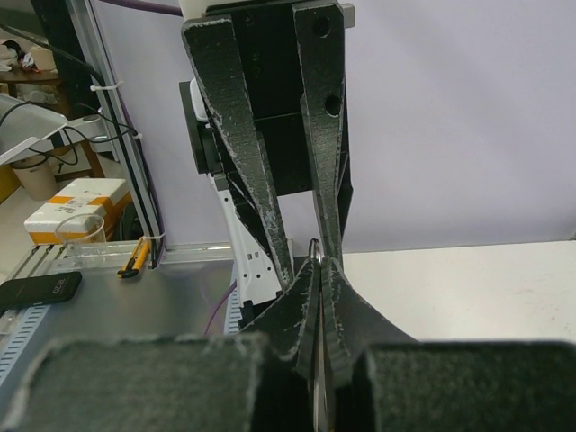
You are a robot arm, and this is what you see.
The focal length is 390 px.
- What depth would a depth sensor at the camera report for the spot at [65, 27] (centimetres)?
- 60.3 cm
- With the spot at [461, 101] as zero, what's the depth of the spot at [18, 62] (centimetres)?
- 154.9 cm
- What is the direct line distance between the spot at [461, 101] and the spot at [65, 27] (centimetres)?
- 66.4 cm
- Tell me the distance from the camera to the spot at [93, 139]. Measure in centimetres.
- 70.5 cm
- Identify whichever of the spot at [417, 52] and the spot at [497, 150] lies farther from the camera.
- The spot at [497, 150]
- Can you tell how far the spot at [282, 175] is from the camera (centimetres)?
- 21.1 cm
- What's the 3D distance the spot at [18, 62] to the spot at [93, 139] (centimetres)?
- 204.1 cm
